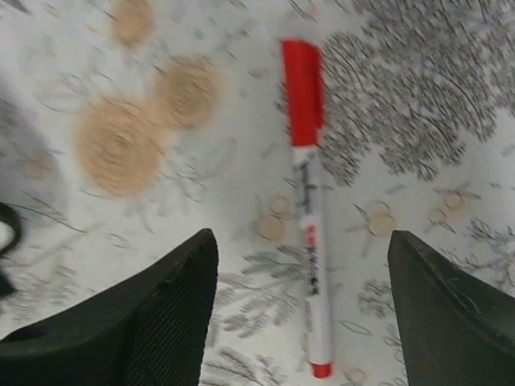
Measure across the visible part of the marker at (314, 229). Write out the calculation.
True size ≈ 14.0 cm
Edge pixels: (299, 40), (327, 377)
Apparent size = sqrt((327 - 299)^2 + (377 - 40)^2) = 338 px
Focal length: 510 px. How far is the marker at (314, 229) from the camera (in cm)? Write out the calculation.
Depth = focal length * true size / apparent size = 510 * 14.0 / 338 = 21.1 cm
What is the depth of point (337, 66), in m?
0.202
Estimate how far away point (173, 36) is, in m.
0.214
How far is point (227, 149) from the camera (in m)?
0.218
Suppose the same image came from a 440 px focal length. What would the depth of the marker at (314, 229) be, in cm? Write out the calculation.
Depth = focal length * true size / apparent size = 440 * 14.0 / 338 = 18.2 cm
